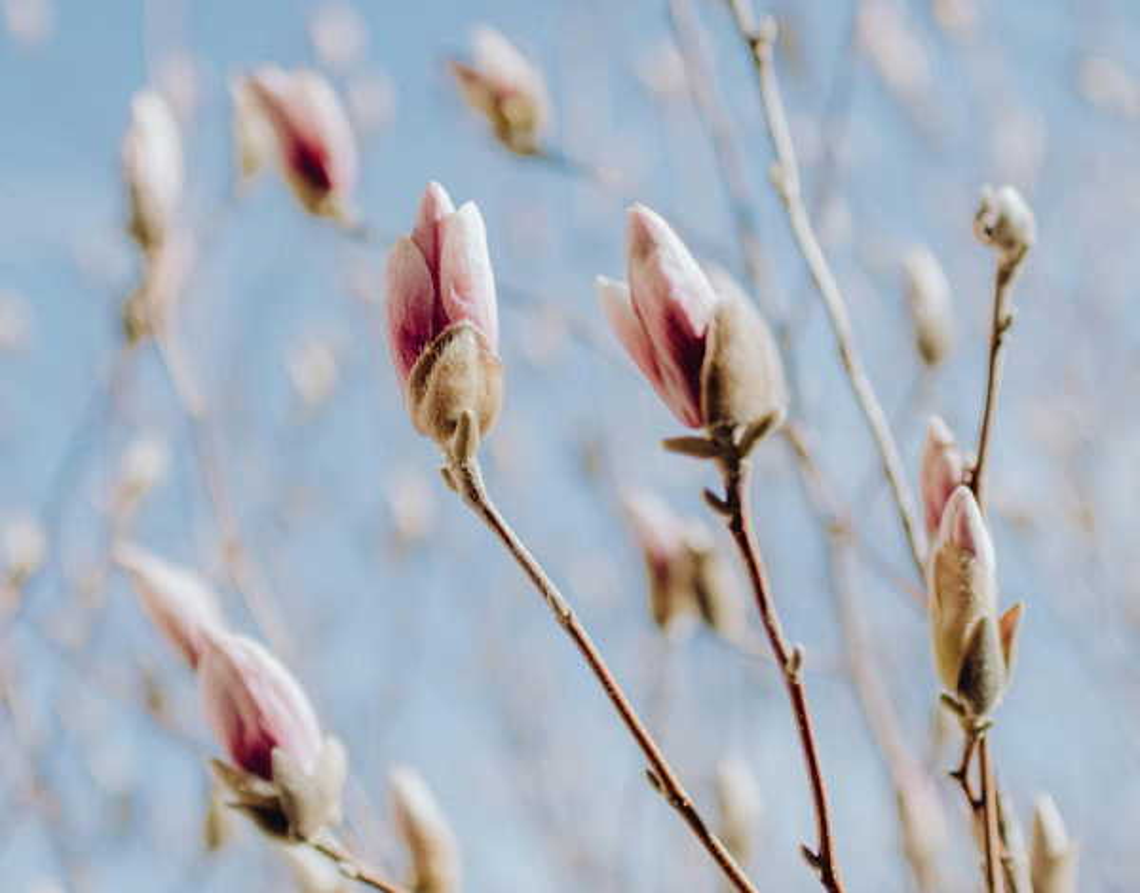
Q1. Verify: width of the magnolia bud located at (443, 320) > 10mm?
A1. Yes.

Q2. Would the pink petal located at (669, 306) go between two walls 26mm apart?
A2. Yes.

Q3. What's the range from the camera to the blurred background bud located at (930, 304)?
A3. Approximately 411mm.

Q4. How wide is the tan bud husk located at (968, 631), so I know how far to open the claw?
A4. Approximately 16mm.

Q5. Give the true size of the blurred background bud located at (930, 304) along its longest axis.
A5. Approximately 34mm.

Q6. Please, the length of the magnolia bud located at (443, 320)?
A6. Approximately 51mm.

